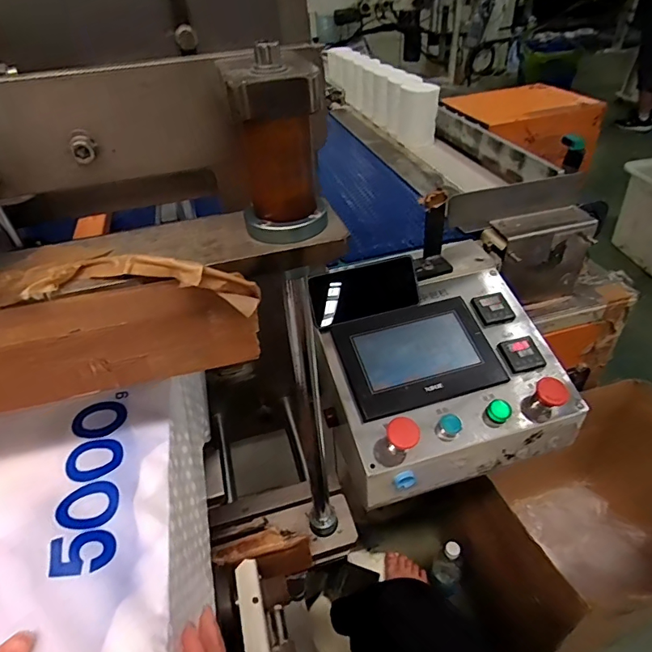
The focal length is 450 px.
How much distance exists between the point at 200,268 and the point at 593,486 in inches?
56.82

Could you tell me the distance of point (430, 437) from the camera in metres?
0.574

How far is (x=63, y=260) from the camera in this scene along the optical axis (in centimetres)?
27.4

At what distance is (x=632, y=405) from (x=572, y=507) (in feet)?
1.193

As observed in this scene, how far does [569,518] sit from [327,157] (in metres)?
1.186

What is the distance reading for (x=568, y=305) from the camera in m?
0.879

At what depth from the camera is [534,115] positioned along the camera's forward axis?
1.070m

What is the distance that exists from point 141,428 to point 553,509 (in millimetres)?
1299

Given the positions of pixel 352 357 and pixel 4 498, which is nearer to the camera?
pixel 4 498

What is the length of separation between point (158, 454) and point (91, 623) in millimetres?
110

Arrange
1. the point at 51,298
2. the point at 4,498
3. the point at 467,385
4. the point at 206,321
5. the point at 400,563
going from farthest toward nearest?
the point at 400,563, the point at 467,385, the point at 4,498, the point at 206,321, the point at 51,298

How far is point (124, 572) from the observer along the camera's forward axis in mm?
278

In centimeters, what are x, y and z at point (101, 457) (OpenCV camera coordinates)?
(-16.7, 9.8, 33.9)

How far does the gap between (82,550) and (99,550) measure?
10 millimetres

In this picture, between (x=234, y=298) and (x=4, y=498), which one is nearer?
(x=234, y=298)

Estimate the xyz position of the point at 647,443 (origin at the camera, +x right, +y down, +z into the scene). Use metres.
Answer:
(0.823, 0.301, 1.162)

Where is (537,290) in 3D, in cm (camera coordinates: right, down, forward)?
(40.1, -6.7, 86.0)

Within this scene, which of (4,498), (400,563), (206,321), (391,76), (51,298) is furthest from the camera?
(391,76)

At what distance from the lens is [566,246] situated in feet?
2.650

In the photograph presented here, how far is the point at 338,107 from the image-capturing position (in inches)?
59.96

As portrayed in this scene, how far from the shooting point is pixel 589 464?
1298 millimetres

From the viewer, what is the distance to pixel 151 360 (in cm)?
29.1

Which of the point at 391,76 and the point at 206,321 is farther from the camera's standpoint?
the point at 391,76
